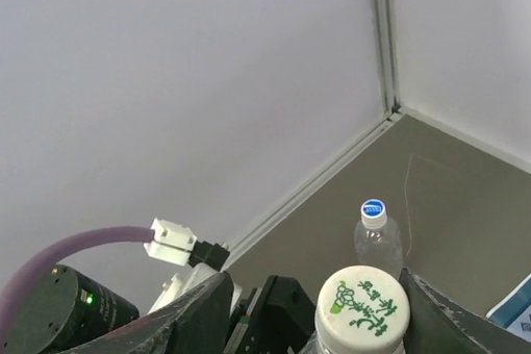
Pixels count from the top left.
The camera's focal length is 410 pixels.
**In a nearest-first ordering of the white cap near (x=362, y=311) and the bottle near (x=379, y=249) by distance from the camera, would placing the bottle near (x=379, y=249) first be wrong or correct?**
wrong

**Is it correct to say that the bottle near (x=379, y=249) sits nearer to the camera than the white cap near (x=362, y=311)?**
no

**Which side should I shove the white cap near (x=362, y=311) from, right or left, so it slides out of the frame across the closer side edge?**
left

